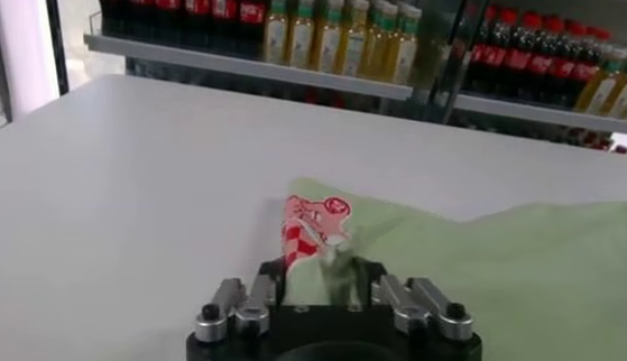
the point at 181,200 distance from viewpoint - 28.6 cm
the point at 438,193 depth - 37.6 cm
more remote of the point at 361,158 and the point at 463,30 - the point at 463,30
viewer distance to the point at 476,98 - 108.2 cm
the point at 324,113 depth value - 50.7 cm
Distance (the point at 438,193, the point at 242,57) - 77.3 cm
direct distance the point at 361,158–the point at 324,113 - 12.4 cm
